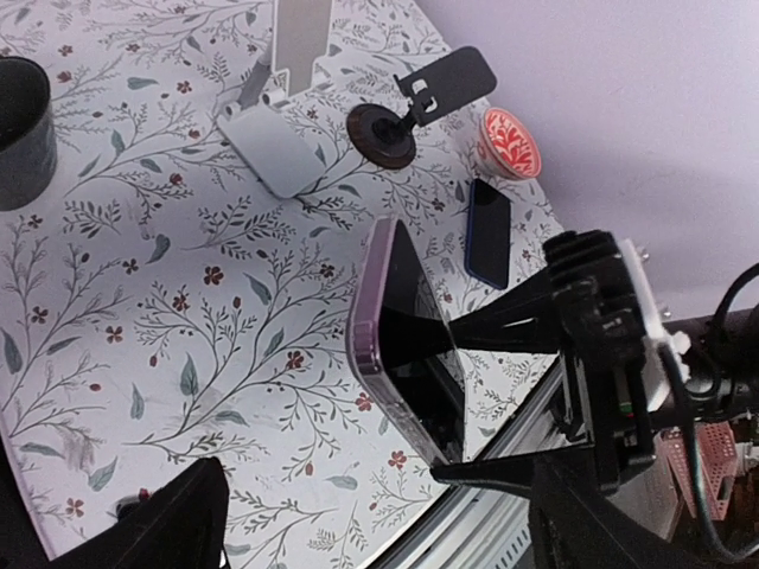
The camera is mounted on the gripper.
In image coordinates, the phone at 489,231 lies on the following side of the gripper: right.
Given the location of the phone at 489,231, the move that brings the dark stand at 459,77 there in camera terms is 5.6 cm to the right, 15.2 cm down and 11.4 cm forward.
